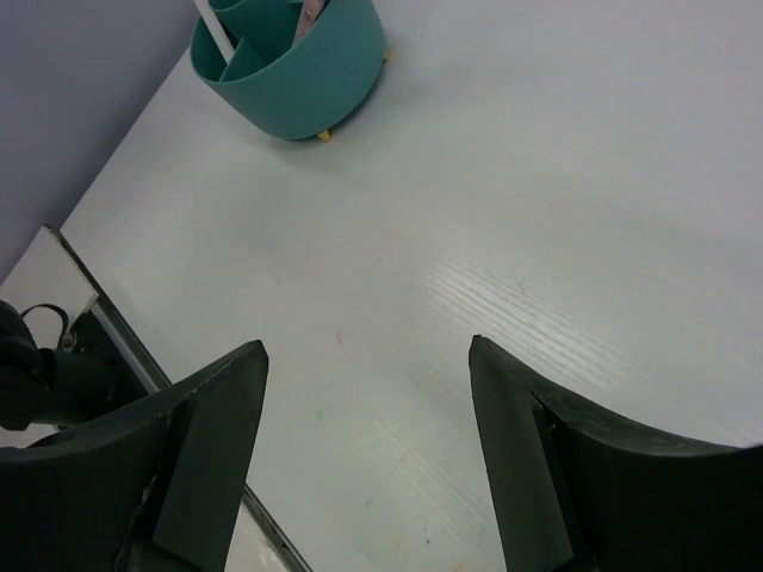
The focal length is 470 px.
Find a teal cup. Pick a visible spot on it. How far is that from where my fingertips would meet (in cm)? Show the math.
Where the fingertips would meet: pixel (367, 350), depth ~ 14.9 cm
Teal cup: pixel (295, 94), depth ~ 35.4 cm
Forward = object depth - fingertip depth = 35.4 - 14.9 = 20.5 cm
Right of the fingertips ~ -6.2 cm
Down from the fingertips ~ -16.6 cm
Distance = sqrt(forward**2 + right**2 + down**2) = sqrt(20.5**2 + (-6.2)**2 + (-16.6)**2) = 27.1 cm
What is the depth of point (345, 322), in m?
0.34
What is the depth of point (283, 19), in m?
0.35
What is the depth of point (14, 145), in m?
0.54
